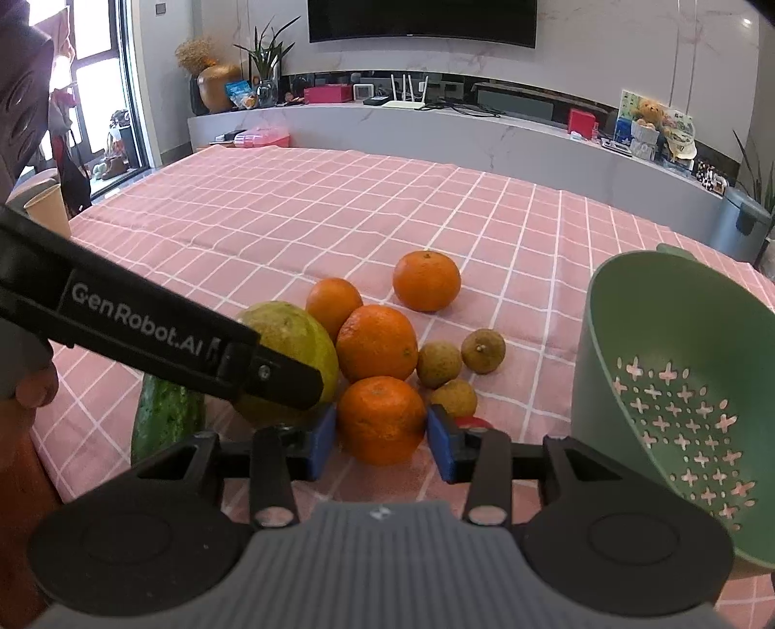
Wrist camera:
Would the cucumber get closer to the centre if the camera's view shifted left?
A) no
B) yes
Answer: B
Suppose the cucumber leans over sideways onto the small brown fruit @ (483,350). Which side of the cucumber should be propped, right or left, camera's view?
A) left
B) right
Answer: B
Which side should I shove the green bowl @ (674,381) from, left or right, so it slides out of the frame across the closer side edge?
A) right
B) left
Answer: B
